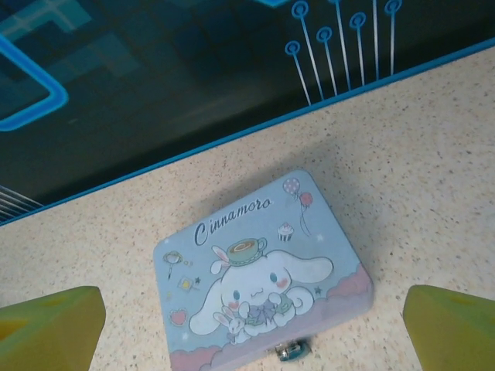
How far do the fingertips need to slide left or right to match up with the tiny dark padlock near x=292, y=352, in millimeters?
right 36 mm
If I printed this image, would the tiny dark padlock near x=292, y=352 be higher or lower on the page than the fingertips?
lower
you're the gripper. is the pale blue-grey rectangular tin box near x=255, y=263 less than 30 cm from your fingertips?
yes
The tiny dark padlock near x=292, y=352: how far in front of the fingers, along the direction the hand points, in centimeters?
9.9 cm
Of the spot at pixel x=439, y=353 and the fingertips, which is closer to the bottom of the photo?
the spot at pixel x=439, y=353
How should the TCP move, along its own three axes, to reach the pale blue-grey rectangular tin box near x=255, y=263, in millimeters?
right 4 mm, down 98 mm, forward 134 mm
